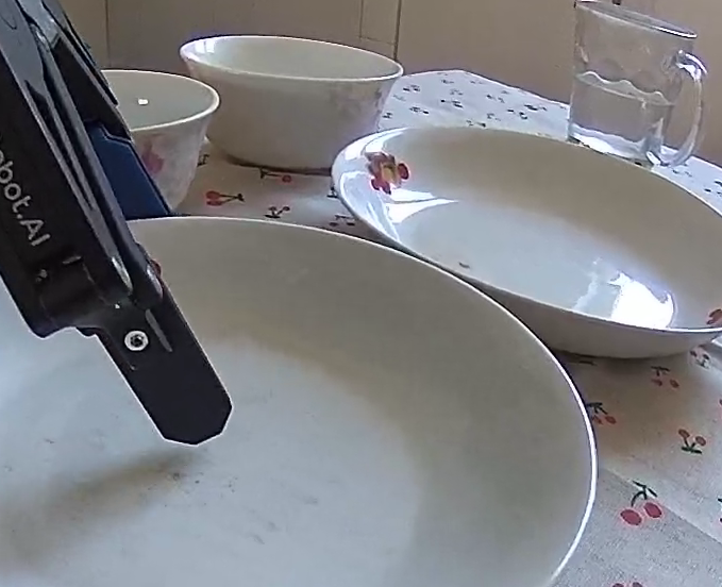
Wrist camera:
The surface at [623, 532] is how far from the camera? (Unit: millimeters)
approximately 198 mm

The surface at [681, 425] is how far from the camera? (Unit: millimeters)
approximately 246 mm

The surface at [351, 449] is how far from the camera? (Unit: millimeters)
approximately 181 mm

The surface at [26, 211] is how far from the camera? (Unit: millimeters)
approximately 134 mm

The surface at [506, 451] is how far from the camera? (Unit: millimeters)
approximately 169 mm

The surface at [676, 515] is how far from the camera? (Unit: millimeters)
approximately 207 mm

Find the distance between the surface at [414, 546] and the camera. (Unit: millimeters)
approximately 158 mm

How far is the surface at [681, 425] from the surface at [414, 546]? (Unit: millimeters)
approximately 130 mm

